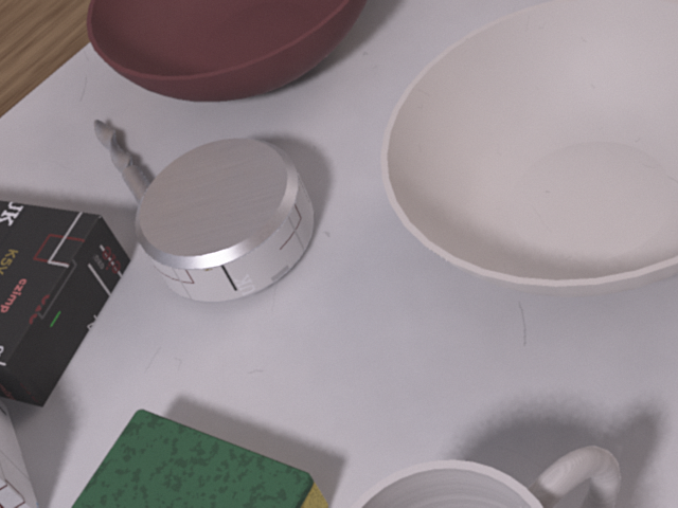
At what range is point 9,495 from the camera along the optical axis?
464 mm

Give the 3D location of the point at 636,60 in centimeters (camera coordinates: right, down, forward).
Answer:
(14.1, -9.1, 52.6)

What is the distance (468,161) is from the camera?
0.531 m

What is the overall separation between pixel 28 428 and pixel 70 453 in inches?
1.22

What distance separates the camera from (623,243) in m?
0.488

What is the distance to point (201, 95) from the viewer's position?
0.586m

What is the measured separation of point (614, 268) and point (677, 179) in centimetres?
5.7

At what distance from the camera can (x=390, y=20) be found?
0.641 meters

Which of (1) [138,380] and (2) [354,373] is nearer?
(2) [354,373]

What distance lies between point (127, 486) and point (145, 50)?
0.990ft

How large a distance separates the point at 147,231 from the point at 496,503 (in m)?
0.238

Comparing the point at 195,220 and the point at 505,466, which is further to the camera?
the point at 195,220

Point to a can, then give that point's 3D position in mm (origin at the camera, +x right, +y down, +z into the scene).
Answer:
[225, 220], at (-54, -16, 522)

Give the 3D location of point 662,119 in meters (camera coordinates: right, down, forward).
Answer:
(0.151, -0.063, 0.520)

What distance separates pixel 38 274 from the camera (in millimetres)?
529

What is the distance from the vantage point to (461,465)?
1.178ft

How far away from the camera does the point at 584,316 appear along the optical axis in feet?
1.557

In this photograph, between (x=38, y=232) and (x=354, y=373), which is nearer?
(x=354, y=373)
